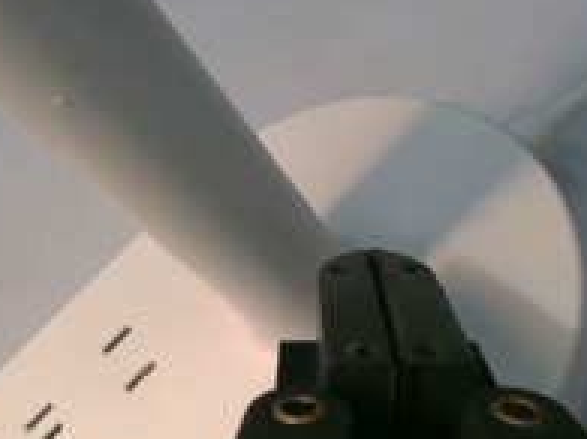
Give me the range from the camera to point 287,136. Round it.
6 inches
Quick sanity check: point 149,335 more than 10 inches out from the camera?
Nope
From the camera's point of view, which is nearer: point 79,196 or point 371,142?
Point 371,142
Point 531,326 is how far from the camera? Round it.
4 inches
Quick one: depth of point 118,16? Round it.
3 inches
